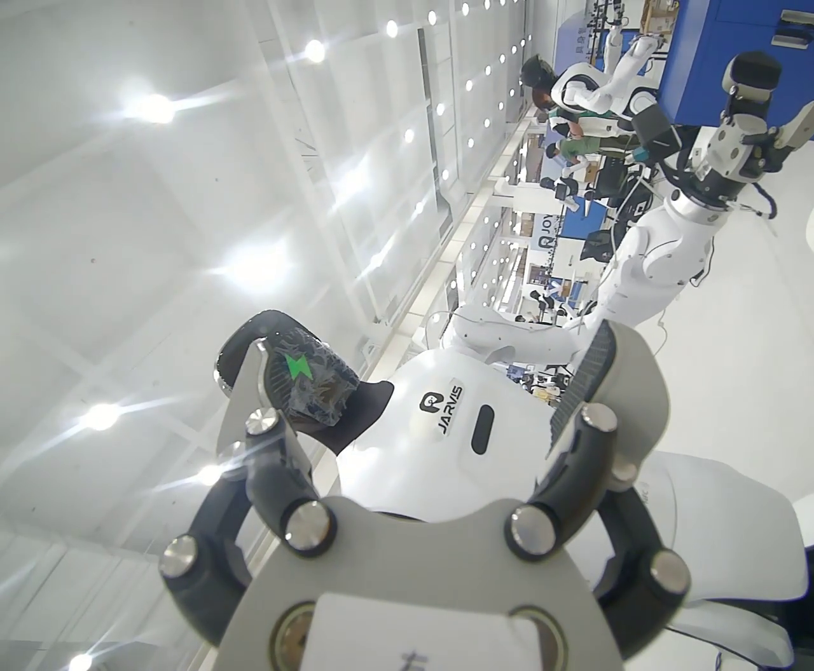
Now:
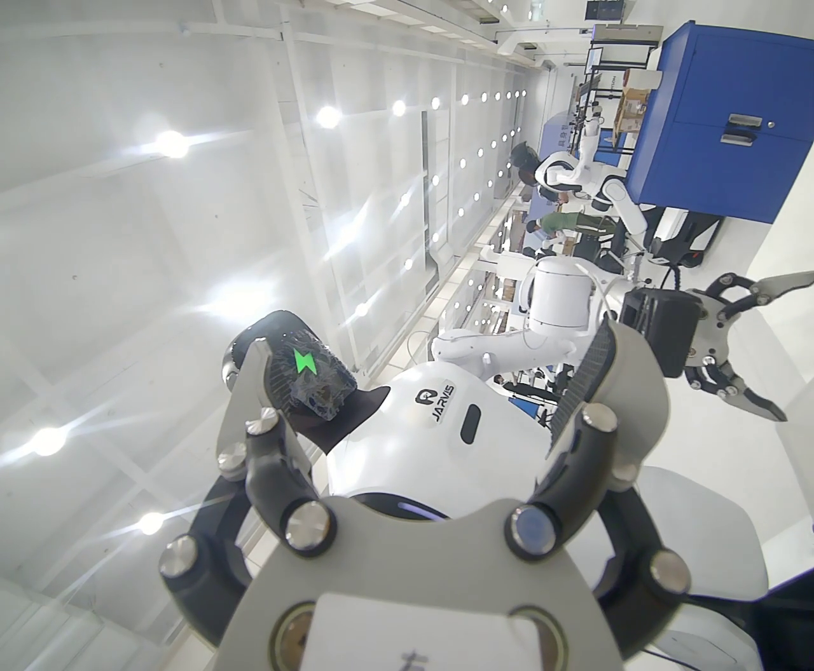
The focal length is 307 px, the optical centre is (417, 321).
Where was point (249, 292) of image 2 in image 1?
[260, 258]
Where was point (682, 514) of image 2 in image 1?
[718, 510]
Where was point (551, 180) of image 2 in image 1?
[569, 100]
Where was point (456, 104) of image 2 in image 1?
[456, 15]
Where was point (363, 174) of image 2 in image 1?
[361, 112]
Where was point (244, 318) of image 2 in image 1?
[265, 282]
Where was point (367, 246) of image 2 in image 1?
[374, 194]
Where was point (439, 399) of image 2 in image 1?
[445, 406]
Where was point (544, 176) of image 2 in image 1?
[561, 95]
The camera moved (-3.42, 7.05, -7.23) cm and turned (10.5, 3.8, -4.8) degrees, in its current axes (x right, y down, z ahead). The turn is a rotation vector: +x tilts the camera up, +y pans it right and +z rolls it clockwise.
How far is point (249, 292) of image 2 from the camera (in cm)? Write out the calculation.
Match in image 1: (260, 258)
Lens distortion: small
With the camera's turn undone = (260, 258) rotated by (-10.5, -3.8, 4.8) degrees = (241, 300)
Disparity in x = 241 - 249 = -8 px, too small to triangulate
Estimated depth ≈ 362.5 cm
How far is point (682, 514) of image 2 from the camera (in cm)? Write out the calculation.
Match in image 1: (718, 510)
Lens distortion: too large to triangulate
Estimated depth ≈ 42.3 cm
